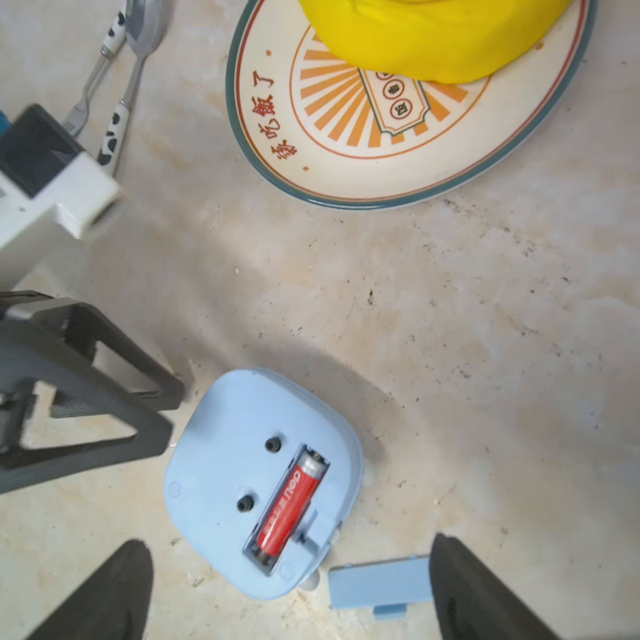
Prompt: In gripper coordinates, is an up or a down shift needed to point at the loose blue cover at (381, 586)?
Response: down

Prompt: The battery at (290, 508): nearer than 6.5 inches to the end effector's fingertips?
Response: yes

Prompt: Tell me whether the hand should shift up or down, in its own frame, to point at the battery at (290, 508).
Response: down

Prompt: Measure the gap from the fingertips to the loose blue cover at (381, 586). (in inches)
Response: 4.7 inches

